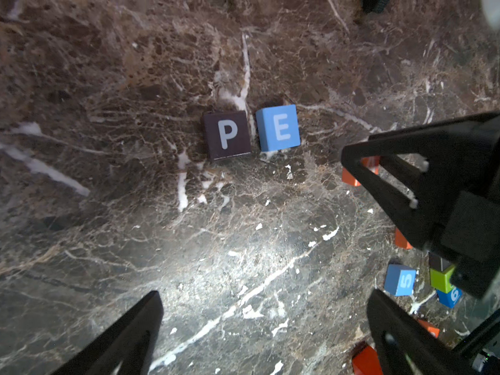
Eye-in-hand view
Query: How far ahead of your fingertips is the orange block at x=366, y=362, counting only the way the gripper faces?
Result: around 6.0 centimeters
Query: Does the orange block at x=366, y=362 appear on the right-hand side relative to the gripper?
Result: yes
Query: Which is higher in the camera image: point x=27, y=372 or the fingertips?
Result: the fingertips
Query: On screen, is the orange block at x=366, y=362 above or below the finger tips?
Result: below
